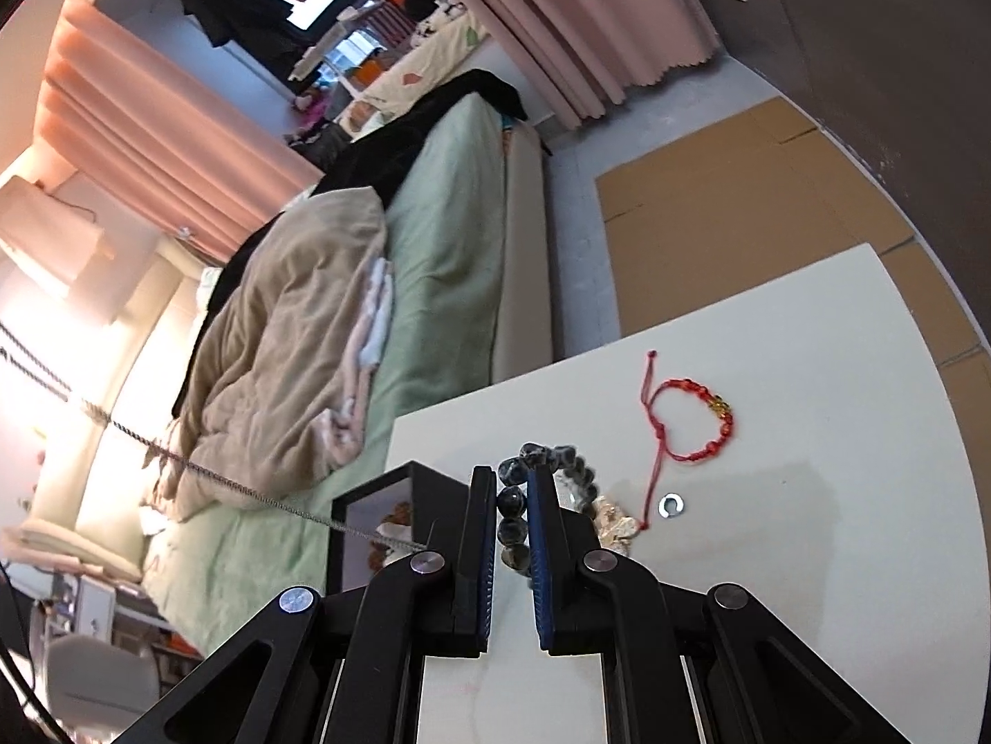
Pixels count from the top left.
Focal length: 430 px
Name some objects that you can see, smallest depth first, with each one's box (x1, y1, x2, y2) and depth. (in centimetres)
1. metal ring: [658, 493, 685, 518]; 21.4 cm
2. red braided bracelet: [640, 350, 734, 529]; 22.2 cm
3. beige blanket: [146, 188, 387, 520]; 61.6 cm
4. bed: [140, 96, 551, 653]; 70.8 cm
5. brown cardboard sheet: [598, 98, 911, 334]; 78.7 cm
6. black garment: [172, 69, 527, 417]; 100.2 cm
7. bed: [337, 11, 488, 137]; 126.7 cm
8. orange garment: [352, 57, 385, 87]; 152.9 cm
9. black garment: [291, 121, 352, 172]; 159.6 cm

